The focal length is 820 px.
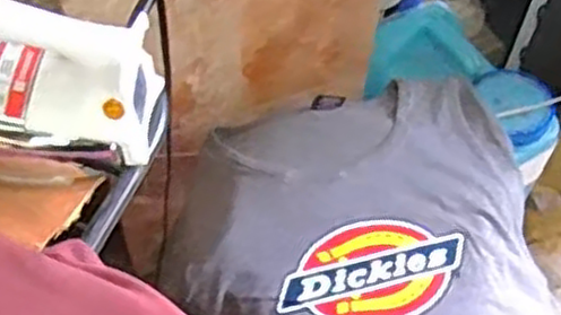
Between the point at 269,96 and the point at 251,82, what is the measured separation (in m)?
0.05

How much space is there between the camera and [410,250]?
97.4 centimetres

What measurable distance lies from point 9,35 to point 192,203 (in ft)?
1.84

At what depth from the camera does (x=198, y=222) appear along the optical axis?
1.04m

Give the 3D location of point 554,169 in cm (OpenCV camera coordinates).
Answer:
(48.1, 2.2, 143.2)

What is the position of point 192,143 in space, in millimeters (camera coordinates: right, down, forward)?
(-124, -19, 1157)

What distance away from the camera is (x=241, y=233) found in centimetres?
97.2

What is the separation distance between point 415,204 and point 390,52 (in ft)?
1.16

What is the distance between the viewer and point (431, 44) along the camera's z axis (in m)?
1.26

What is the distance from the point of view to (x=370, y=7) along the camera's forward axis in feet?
3.52

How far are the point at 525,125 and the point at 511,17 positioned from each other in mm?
423

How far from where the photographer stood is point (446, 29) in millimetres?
1249

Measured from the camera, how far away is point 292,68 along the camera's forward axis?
113.5cm

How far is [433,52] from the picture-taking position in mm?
1262

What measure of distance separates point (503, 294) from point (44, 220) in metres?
0.59

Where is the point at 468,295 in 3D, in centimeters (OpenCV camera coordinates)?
(21.6, 15.8, 93.8)

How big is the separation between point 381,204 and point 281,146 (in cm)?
14.9

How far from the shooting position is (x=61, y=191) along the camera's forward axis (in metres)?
0.58
